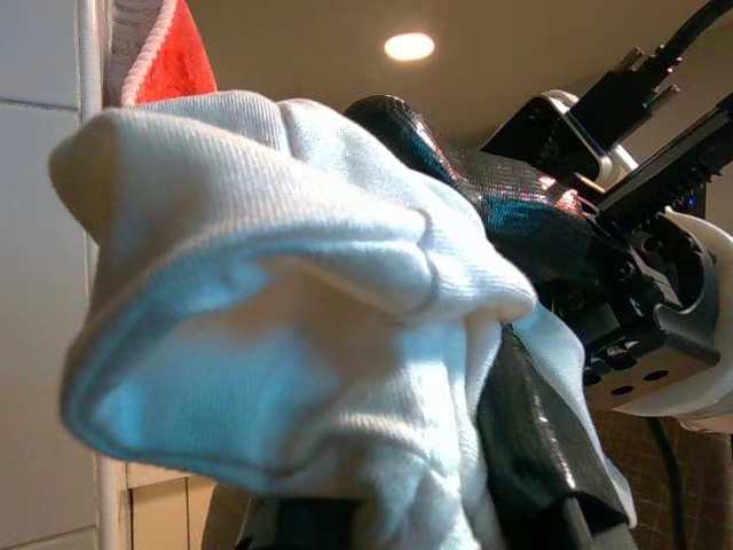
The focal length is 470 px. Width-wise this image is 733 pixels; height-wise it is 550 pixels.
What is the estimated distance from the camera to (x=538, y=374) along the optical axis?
0.069 meters

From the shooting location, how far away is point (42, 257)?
0.926ft

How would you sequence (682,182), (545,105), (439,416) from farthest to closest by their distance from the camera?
(545,105) → (682,182) → (439,416)

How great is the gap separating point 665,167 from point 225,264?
10.7cm

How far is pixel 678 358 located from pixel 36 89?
36.8 cm

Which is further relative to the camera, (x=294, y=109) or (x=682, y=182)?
(x=682, y=182)

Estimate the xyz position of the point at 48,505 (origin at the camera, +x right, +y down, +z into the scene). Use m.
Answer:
(-0.205, 0.142, 0.287)

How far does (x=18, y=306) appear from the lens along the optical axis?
0.276 meters

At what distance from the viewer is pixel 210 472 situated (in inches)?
2.28

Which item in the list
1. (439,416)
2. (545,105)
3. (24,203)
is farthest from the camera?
(24,203)

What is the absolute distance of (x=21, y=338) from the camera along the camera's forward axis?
0.277 meters

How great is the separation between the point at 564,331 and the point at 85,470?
32.8 centimetres

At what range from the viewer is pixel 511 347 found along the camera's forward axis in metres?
0.069

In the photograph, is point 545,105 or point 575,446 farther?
point 545,105

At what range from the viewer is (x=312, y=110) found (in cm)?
6.7

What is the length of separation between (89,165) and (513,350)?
0.065 meters

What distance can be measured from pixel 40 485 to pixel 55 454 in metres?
0.020

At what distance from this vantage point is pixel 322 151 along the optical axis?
6.4cm

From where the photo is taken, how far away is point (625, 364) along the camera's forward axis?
112mm

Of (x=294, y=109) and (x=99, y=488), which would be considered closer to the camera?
(x=294, y=109)

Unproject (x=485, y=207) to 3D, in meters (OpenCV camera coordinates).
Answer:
(0.019, -0.012, 0.077)

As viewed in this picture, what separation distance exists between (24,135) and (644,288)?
1.126 feet

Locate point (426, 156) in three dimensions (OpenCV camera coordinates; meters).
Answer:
(0.009, -0.020, 0.074)
